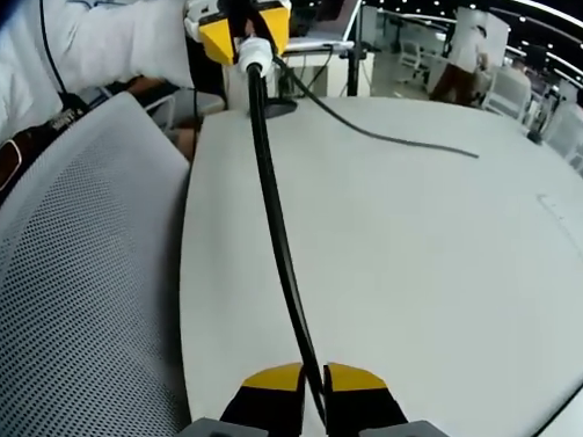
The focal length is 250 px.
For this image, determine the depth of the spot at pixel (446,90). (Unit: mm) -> 2627
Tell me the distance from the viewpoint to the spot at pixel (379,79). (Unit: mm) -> 3503
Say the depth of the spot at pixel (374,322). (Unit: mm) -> 171
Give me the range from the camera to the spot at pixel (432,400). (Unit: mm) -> 118
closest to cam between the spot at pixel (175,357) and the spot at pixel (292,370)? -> spot at pixel (292,370)
